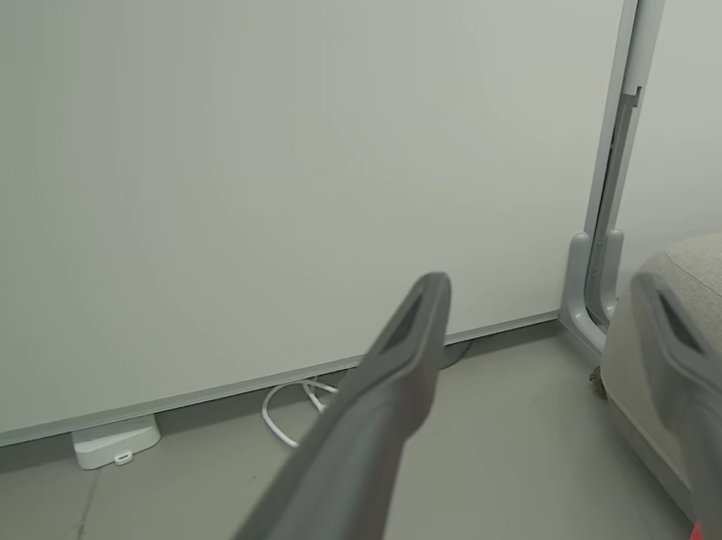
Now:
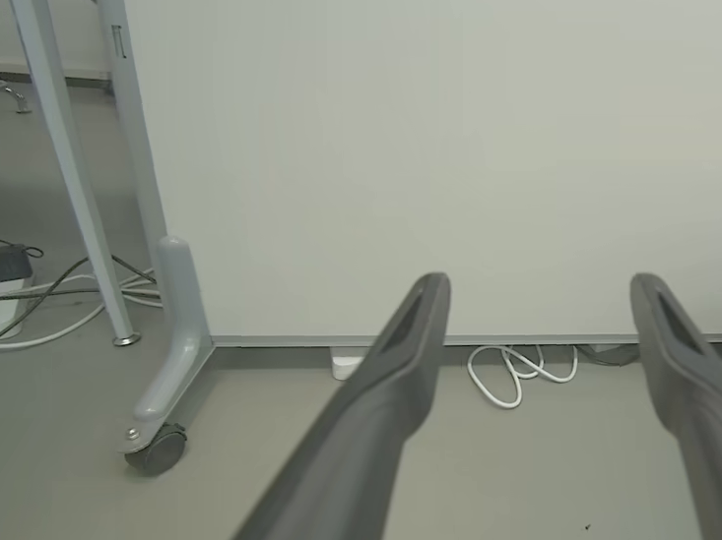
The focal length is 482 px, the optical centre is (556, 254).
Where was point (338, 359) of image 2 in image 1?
[82, 445]
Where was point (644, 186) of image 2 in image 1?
[424, 180]
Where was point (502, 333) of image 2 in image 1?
[303, 366]
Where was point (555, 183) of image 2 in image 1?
[317, 190]
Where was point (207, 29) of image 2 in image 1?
out of view
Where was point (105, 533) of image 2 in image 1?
out of view
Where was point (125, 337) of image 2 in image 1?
out of view
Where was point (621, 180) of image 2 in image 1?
[396, 177]
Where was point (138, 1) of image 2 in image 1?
out of view
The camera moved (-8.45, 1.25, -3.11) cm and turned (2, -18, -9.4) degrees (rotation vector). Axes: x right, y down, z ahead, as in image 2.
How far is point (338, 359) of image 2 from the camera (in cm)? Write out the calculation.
Same point in image 1: (82, 445)
Lens distortion: too large to triangulate
Depth ≈ 78.1 cm
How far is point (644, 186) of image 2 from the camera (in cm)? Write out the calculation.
Same point in image 1: (424, 180)
Lens distortion: small
With the camera's turn undone = (424, 180) rotated by (-2, 18, 9.4) degrees = (590, 192)
Disparity in x = 590 - 644 = -54 px
Pixels from centre = 590 - 556 = 34 px
Depth = (focal length · move right - pixels from centre · move ahead) / disparity = (482 · (-8.45) - 34 · (-3.11)) / (-54) = (-4072.9 - (-105.74)) / (-54) = -3967.16 / (-54) = 73.5 cm
